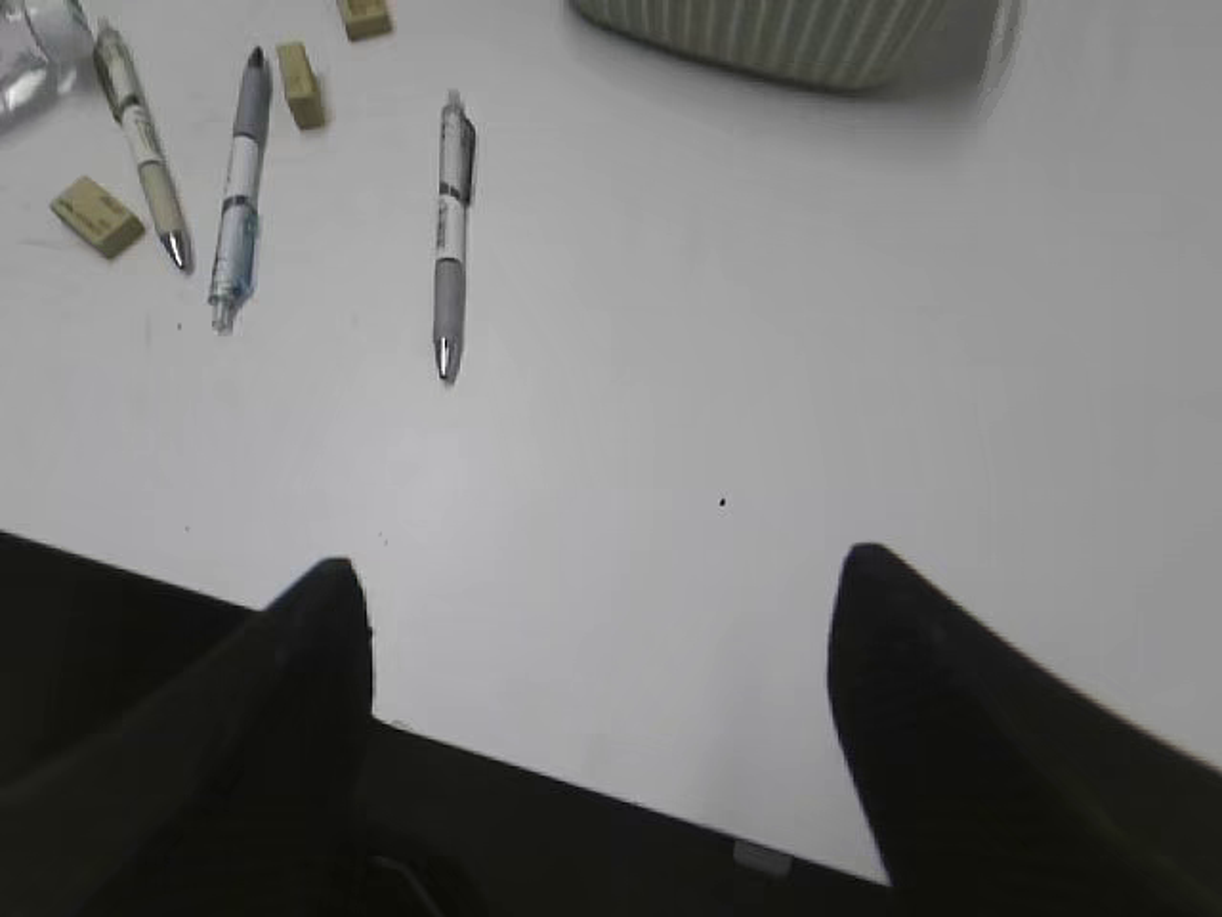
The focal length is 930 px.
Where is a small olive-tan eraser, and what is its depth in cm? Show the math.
Position in the image: (90, 211)
Edge pixels: (68, 187), (126, 245)
Apparent size = √((126 - 68)² + (245 - 187)²) = 82 px
Actual size ≈ 3.6 cm
Depth = focal length × actual size / apparent size = 930 × 3.6 / 82 = 40.8 cm
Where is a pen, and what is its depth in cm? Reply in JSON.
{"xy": [239, 211], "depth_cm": 41.2}
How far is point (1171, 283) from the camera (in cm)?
42.1
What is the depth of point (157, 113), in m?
0.44
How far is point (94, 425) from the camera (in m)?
0.38
